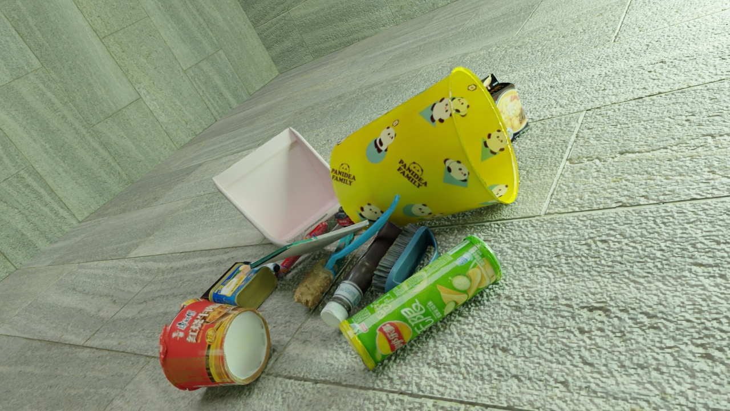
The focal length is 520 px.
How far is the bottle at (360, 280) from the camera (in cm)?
81.3
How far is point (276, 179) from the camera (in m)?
1.042
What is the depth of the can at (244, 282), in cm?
98.1
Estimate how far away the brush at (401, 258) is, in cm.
79.4
